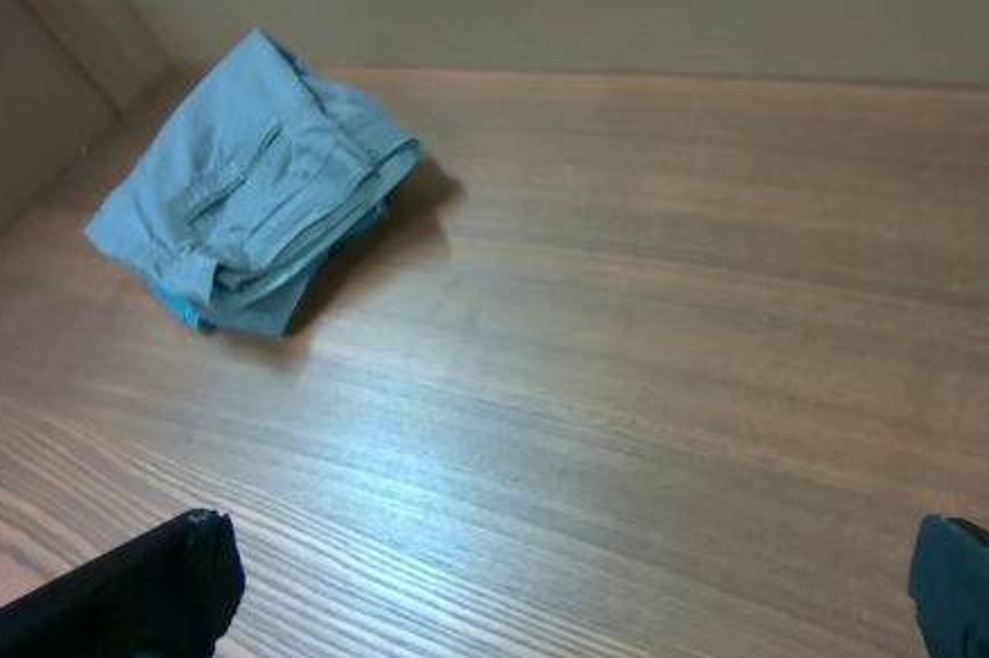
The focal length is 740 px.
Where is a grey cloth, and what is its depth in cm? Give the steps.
Position in the image: (277, 157)
Endpoints: (166, 290), (339, 85)
Apparent size = sqrt((339 - 166)^2 + (290 - 85)^2) = 268 px
True size ≈ 23.8 cm
Depth = focal length * true size / apparent size = 740 * 23.8 / 268 = 65.7 cm
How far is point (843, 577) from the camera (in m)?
0.418
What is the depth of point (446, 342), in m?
0.595
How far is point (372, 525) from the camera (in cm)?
51.1
